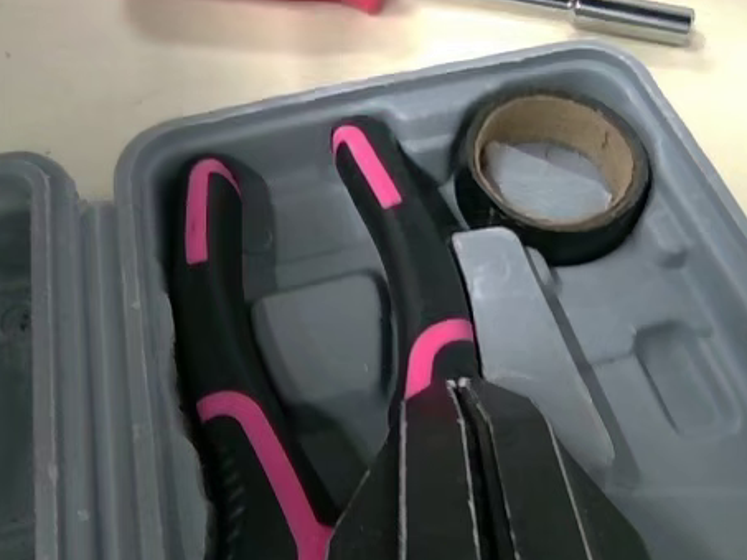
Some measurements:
Am I right that the black tape roll located at (571, 121) is wider than 2 centimeters?
A: No
B: Yes
B
what is distance of the black tape roll located at (571, 121) to the camera
A: 9 centimeters
B: 14 centimeters
B
